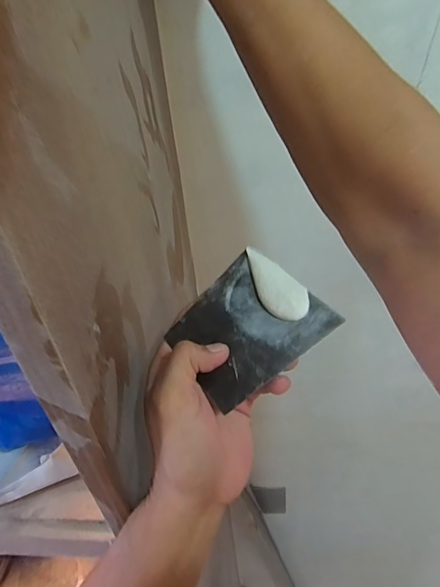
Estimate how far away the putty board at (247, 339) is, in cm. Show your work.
Edge pixels: (313, 295), (208, 401)
True span ≈ 10.4 cm
Span in the image = sqrt((313 - 208)^2 + (401 - 295)^2) = 149 px
Focal length ≈ 400 px
Depth = focal length * true span / span in the image = 400 * 10.4 / 149 = 27.9 cm
